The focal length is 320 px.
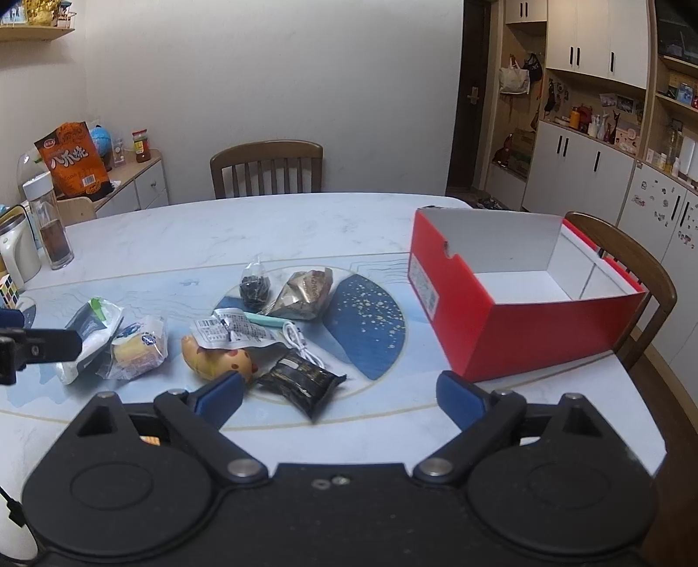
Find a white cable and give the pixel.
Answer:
(301, 343)

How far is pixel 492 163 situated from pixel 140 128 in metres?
2.961

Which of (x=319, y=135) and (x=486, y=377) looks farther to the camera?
(x=319, y=135)

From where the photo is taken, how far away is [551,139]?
74.33 inches

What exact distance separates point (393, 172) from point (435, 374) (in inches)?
48.49

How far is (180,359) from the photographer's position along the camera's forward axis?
1.098 ft

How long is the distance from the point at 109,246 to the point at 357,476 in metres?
0.713

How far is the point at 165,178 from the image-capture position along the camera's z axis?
47.45 inches

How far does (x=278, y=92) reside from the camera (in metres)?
1.088

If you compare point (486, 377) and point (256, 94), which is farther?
point (256, 94)

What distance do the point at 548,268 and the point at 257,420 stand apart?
52.7cm

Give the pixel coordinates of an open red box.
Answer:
(523, 300)

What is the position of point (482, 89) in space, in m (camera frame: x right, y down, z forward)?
(1.385, -2.042, 2.485)

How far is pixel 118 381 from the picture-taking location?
11.75 inches

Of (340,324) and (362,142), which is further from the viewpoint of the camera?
(362,142)

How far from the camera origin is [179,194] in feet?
4.155

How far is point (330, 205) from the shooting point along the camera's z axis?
0.694 metres

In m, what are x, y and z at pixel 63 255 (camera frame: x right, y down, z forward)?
(-0.580, -0.087, 0.489)

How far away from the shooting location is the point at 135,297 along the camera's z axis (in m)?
0.420

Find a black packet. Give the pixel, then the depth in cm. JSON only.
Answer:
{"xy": [301, 382], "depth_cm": 28.6}
